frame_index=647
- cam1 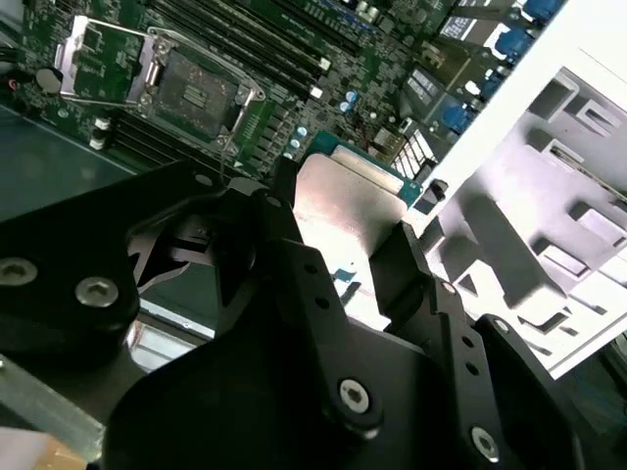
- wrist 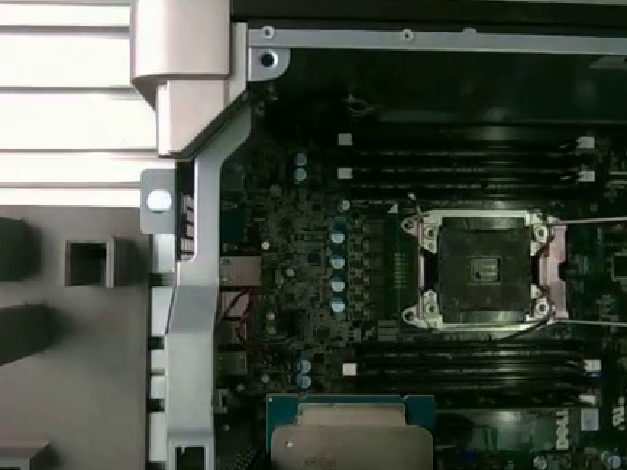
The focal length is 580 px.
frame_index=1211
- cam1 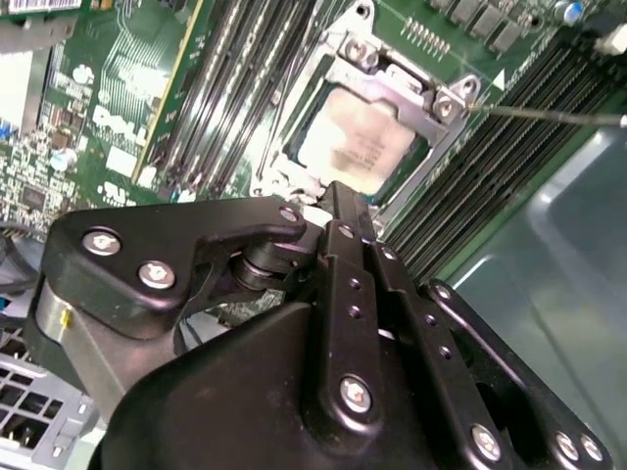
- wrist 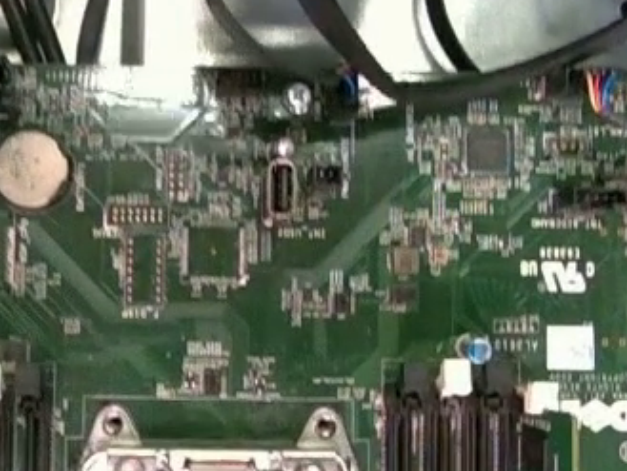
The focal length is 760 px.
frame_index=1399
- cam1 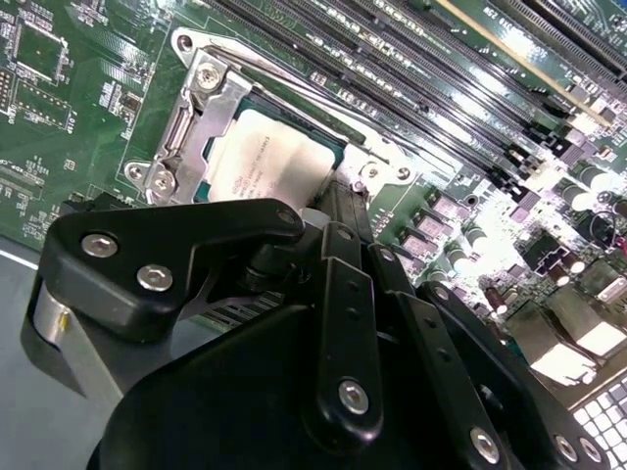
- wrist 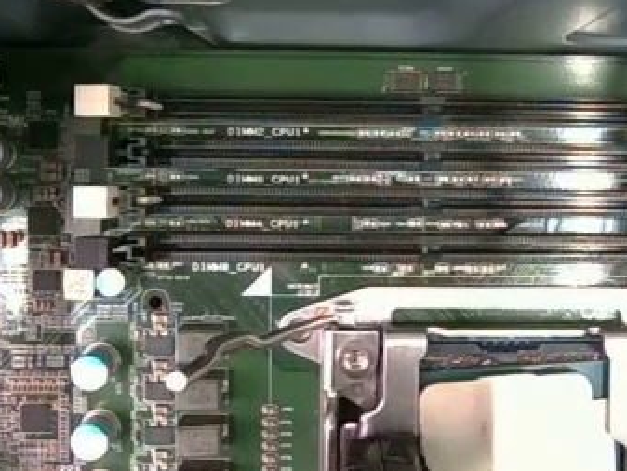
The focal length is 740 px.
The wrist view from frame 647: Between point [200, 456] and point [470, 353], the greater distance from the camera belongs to point [470, 353].
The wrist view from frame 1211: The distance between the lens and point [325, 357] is 0.20m.
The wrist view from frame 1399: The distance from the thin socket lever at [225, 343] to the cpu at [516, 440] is 0.07m.
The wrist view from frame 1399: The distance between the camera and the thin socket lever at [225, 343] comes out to 0.17m.
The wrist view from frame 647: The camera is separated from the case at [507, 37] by 0.21m.
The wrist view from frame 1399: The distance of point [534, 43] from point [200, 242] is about 0.09m.
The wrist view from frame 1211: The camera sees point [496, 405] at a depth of 0.20m.
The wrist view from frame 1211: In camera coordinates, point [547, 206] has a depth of 0.22m.
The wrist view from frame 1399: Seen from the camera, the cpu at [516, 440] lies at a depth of 0.17m.
